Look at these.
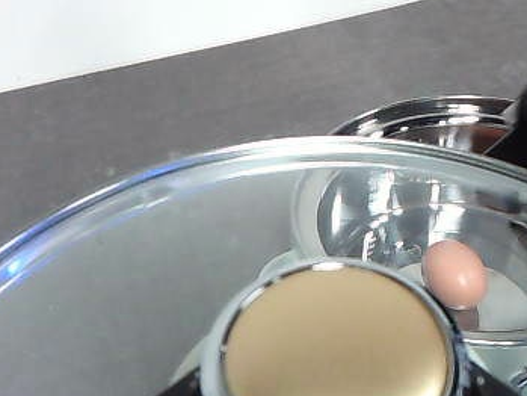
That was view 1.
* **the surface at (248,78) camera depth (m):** 0.844
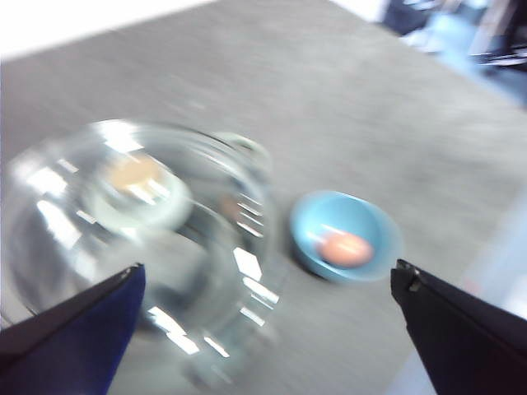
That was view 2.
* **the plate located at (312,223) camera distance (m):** 0.480
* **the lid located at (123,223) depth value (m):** 0.281
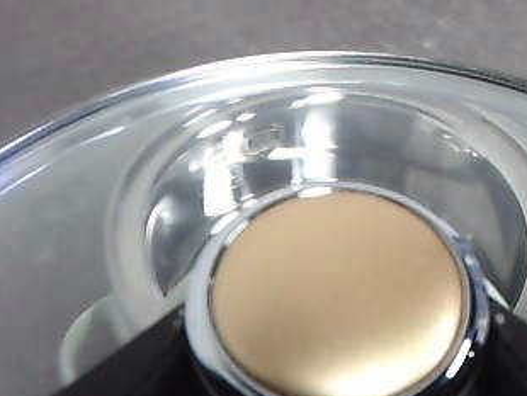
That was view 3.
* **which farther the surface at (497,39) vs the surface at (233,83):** surface at (497,39)
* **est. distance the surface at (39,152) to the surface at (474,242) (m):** 0.111
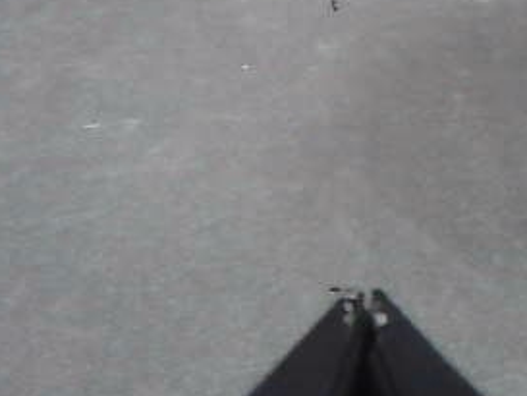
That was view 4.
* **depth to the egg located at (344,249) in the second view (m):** 0.435
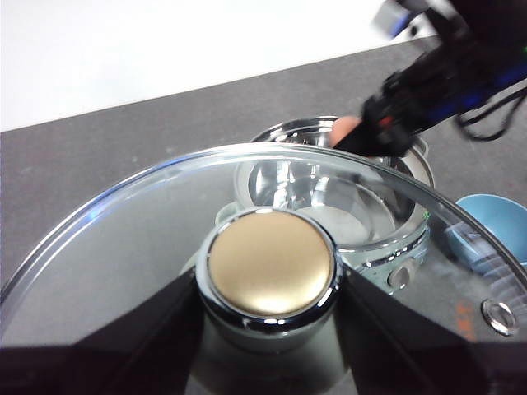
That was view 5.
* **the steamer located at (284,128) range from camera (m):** 0.513
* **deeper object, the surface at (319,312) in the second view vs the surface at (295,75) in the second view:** surface at (295,75) in the second view
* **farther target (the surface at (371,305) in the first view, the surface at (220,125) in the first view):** surface at (220,125) in the first view
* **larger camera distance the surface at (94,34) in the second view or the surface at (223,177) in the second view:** surface at (94,34) in the second view
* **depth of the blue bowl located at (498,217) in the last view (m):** 0.522
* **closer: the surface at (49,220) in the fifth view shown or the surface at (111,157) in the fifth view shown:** surface at (49,220) in the fifth view shown
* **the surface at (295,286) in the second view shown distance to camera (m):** 0.451
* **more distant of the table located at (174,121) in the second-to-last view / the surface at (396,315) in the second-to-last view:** table located at (174,121) in the second-to-last view
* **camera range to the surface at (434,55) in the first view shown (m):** 0.830
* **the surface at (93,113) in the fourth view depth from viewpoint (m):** 0.441
